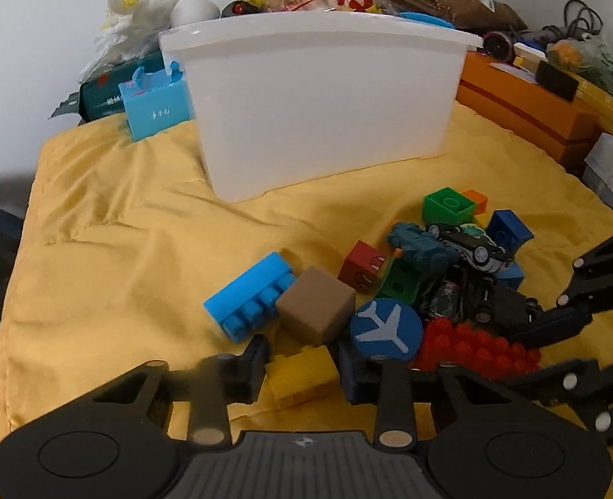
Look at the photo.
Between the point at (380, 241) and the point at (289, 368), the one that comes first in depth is the point at (289, 368).
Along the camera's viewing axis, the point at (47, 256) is seven inches out.
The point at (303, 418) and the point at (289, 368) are one inch apart.
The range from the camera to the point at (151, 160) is twelve inches.
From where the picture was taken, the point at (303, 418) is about five inches away.
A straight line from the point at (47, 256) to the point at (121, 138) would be nine inches long.
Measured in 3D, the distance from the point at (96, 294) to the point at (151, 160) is seven inches.
